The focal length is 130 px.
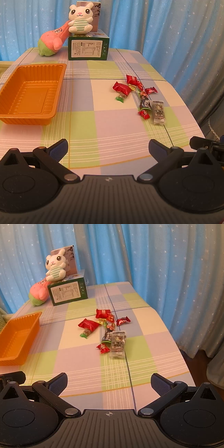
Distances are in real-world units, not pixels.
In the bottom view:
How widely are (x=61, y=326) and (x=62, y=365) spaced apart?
0.212 m

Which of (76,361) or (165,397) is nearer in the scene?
(165,397)

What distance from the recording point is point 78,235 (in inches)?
25.49

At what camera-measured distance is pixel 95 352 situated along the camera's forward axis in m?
0.396

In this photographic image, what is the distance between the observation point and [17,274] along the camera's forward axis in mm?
936

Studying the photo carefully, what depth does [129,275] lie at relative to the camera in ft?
2.722

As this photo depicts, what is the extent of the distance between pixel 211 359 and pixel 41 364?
1.619m

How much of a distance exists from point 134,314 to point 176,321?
0.780 metres

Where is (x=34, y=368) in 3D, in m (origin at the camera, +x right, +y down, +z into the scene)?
(-0.254, 0.105, 0.361)

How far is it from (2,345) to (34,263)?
0.788m

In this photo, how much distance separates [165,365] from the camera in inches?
13.16

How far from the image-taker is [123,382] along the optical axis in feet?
1.017

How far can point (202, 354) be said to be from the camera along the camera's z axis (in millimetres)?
1234

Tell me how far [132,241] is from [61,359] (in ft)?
2.781

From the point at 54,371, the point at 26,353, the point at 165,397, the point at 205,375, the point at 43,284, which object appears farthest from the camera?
the point at 205,375

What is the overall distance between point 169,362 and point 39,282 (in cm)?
83.2

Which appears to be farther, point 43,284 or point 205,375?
point 205,375

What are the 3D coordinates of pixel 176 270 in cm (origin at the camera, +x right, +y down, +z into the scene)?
(48.1, -49.0, 78.3)

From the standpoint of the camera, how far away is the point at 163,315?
3.536 ft

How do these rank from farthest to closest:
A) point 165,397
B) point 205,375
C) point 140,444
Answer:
point 205,375
point 165,397
point 140,444

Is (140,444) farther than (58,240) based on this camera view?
No

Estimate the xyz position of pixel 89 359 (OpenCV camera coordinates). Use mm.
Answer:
(-67, 71, 376)

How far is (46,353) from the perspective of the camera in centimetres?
40.8
